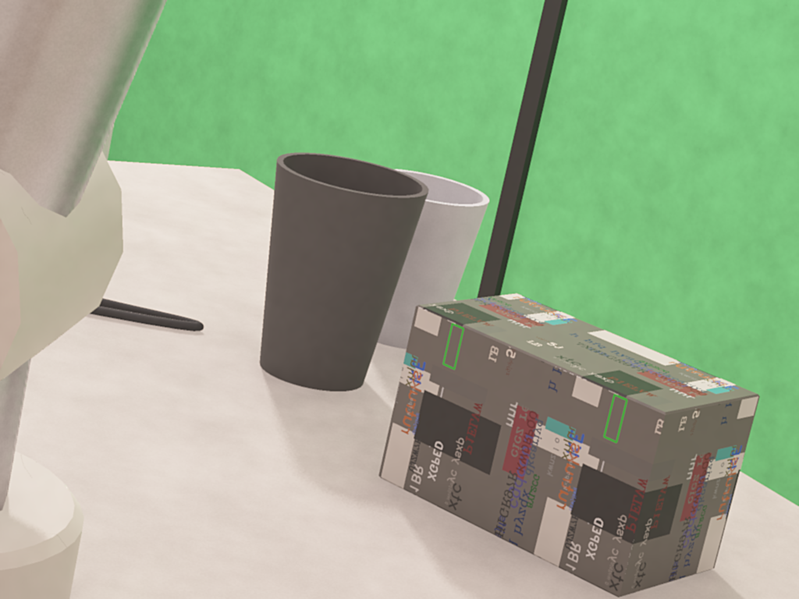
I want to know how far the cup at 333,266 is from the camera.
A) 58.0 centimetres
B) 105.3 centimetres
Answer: B
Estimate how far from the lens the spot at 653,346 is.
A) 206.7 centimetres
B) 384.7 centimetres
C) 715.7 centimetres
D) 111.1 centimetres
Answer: B
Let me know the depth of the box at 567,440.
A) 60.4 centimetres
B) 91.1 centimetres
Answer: B
